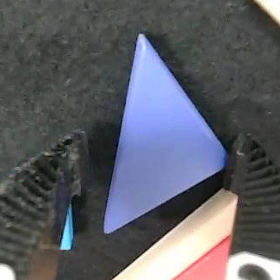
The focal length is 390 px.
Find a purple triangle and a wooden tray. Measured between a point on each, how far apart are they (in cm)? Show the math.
Purple triangle: pixel (157, 124), depth ≈ 11.6 cm
Wooden tray: pixel (188, 249), depth ≈ 13.6 cm
Difference in the image plane ≈ 4.7 cm
Depth difference = 13.6 − 11.6 = 2.0 cm
Straight-line distance = √(difference in the image plane² + depth difference²) = √(4.7² + 2.0²) = 5.1 cm
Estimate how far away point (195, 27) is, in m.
0.116
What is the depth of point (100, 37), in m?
0.117
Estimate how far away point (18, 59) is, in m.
0.120
